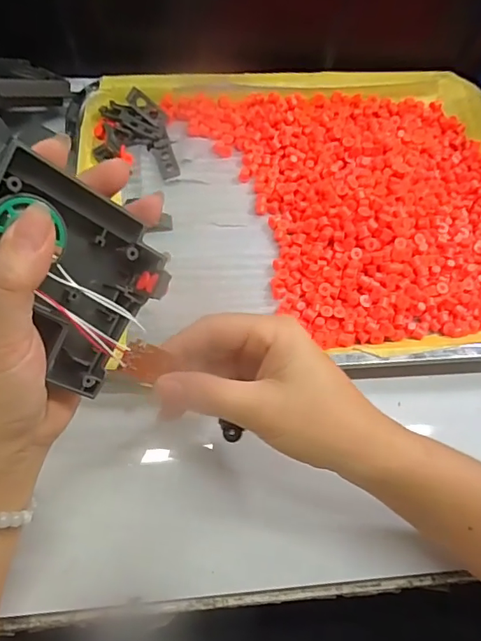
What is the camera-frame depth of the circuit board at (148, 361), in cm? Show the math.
Opposite edges: (126, 348), (176, 369)
Actual size parallel to the image plane ≈ 2.7 cm
Size in the image = √((176 − 126)² + (369 − 348)²) = 54 px
Focal length ≈ 480 px
Depth = focal length × actual size ÷ size in the image = 480 × 2.7 ÷ 54 = 24.0 cm
